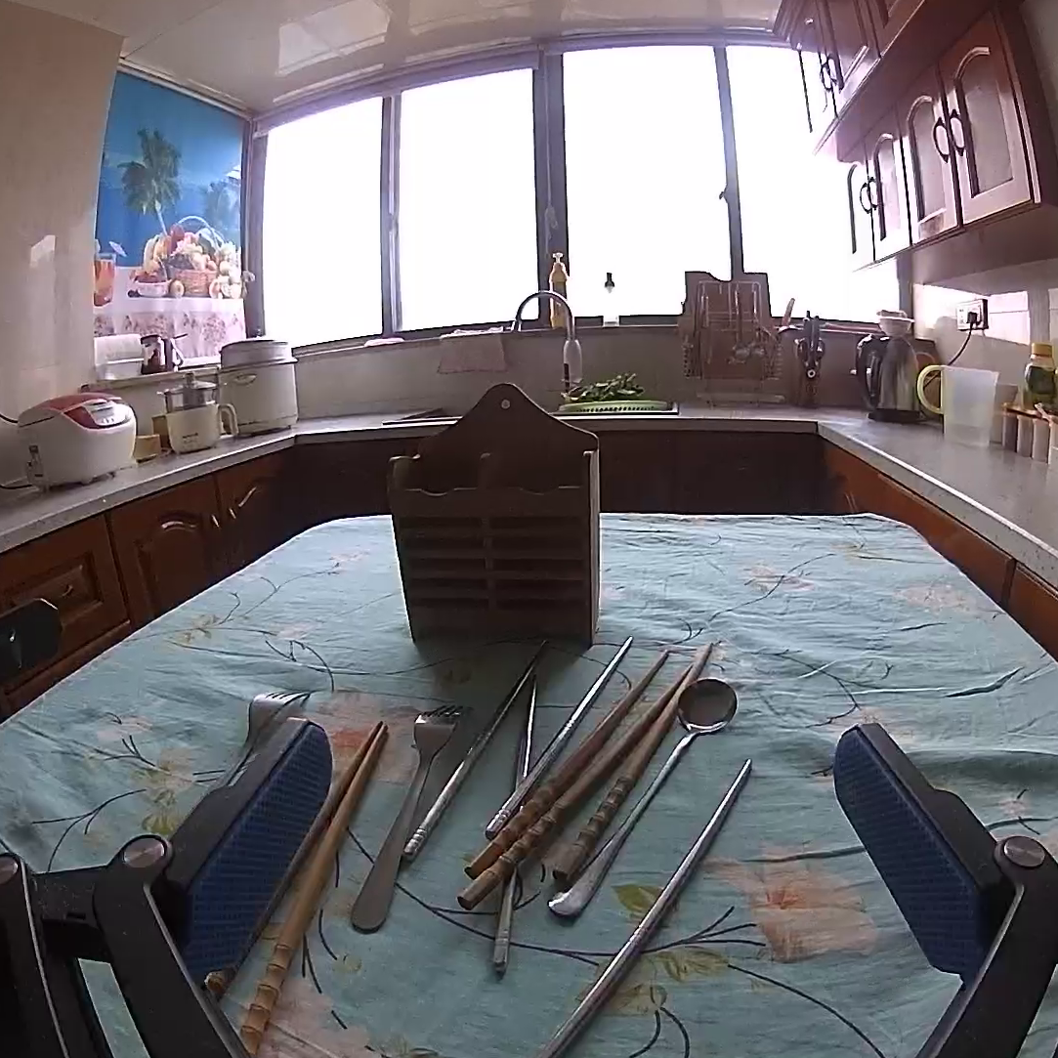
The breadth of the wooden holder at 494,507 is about 150 millimeters.
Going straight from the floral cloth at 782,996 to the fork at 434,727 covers 239 millimeters.
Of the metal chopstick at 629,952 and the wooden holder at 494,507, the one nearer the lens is the metal chopstick.
